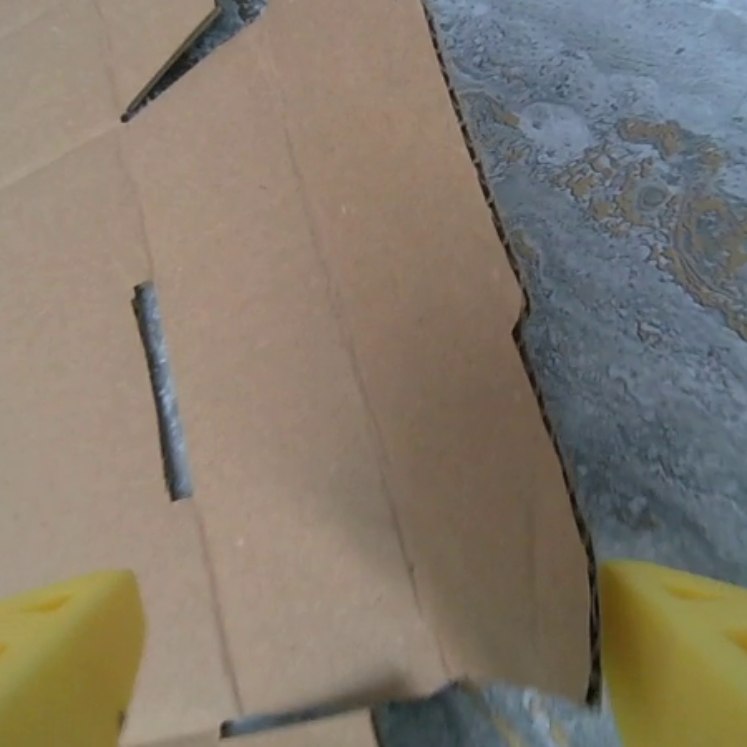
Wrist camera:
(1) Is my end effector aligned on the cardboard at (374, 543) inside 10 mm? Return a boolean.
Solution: false
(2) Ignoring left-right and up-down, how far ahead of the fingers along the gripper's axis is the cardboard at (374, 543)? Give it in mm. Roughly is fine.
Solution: 41 mm
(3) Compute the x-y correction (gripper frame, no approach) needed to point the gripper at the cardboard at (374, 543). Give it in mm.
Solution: 2 mm right; 27 mm down
